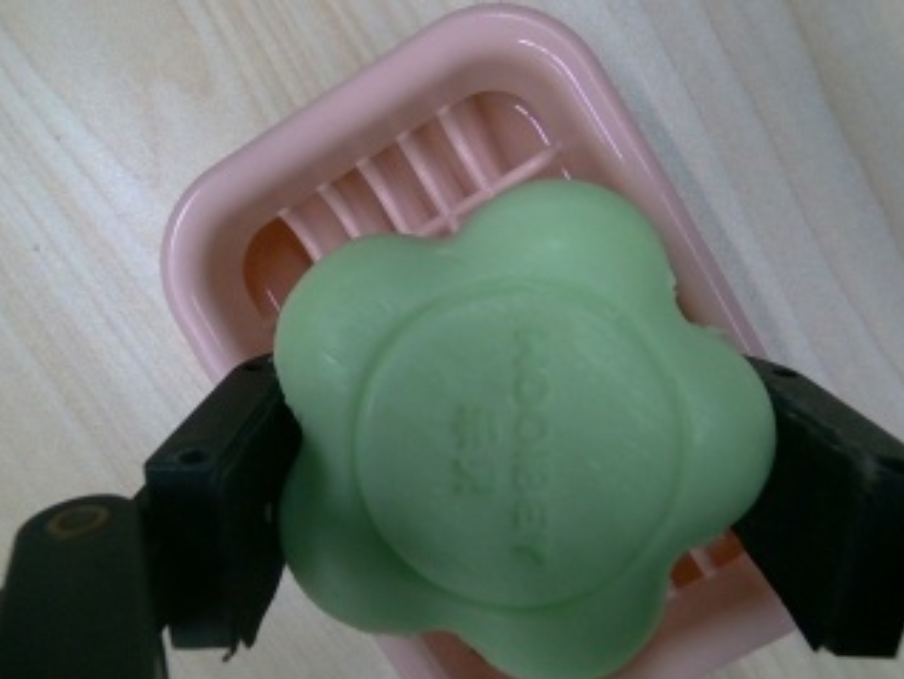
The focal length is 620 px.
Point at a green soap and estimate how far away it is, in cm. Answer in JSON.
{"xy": [537, 423], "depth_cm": 6.9}
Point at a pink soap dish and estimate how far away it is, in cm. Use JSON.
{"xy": [483, 109], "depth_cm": 11.7}
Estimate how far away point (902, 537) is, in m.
0.066
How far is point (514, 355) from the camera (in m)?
0.068
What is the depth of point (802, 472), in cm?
7.6
